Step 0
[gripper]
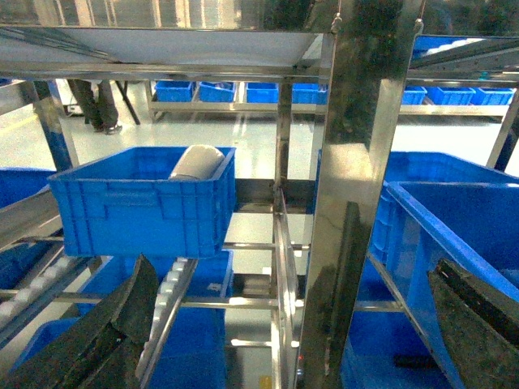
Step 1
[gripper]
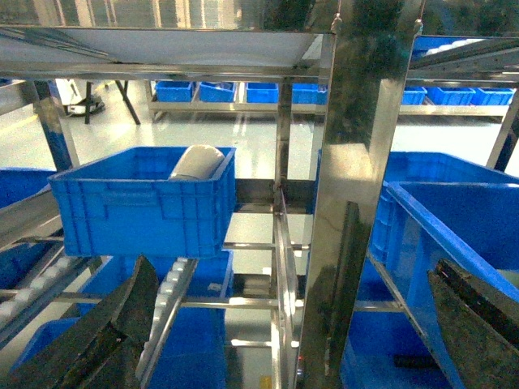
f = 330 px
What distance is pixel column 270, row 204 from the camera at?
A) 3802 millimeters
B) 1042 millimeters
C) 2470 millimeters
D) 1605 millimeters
B) 1042 millimeters
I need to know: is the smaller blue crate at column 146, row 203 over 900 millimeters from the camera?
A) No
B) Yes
A) No
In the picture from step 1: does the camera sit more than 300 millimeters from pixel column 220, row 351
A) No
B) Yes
B) Yes
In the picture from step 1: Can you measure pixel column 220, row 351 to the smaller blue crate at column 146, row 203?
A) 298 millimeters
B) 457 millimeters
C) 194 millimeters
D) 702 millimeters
B) 457 millimeters
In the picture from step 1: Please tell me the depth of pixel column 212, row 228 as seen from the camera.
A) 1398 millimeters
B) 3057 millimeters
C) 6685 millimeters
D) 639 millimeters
D) 639 millimeters
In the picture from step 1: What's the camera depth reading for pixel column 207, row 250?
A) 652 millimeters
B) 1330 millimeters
A) 652 millimeters
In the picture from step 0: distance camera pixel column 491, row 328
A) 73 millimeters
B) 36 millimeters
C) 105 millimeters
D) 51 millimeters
A) 73 millimeters
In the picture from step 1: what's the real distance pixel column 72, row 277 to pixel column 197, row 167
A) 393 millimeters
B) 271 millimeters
A) 393 millimeters
